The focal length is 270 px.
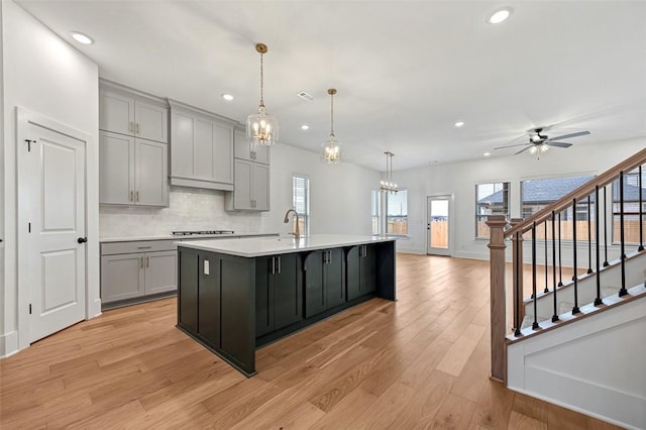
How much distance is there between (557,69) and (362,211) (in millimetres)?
6311

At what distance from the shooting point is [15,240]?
2422mm

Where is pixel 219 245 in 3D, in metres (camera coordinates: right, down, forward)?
(-0.96, 0.29, 2.53)

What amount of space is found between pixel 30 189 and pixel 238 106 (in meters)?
2.74

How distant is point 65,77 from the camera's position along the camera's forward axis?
2.93m

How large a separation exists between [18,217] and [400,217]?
30.1ft

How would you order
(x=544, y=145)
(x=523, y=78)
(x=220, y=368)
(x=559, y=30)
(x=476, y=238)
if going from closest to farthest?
1. (x=220, y=368)
2. (x=559, y=30)
3. (x=523, y=78)
4. (x=544, y=145)
5. (x=476, y=238)

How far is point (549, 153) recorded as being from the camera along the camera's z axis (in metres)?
6.93

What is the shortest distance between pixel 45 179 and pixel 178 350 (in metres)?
2.18

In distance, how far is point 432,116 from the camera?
4.74 m

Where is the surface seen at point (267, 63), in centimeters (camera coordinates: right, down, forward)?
(-63, -175, 314)

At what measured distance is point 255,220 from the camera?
5965 mm

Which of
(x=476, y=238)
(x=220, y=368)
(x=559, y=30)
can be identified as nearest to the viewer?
(x=220, y=368)

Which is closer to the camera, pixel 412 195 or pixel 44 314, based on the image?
pixel 44 314

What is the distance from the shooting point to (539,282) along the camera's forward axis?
16.3 feet

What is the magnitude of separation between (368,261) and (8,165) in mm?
3887

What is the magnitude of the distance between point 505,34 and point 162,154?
4589mm

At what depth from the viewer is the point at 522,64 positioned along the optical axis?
10.3ft

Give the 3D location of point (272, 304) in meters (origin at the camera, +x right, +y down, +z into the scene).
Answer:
(-0.48, 0.84, 2.57)

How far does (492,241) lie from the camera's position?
2.05 metres

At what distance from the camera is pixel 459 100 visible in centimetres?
410

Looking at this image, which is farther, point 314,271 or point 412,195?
point 412,195
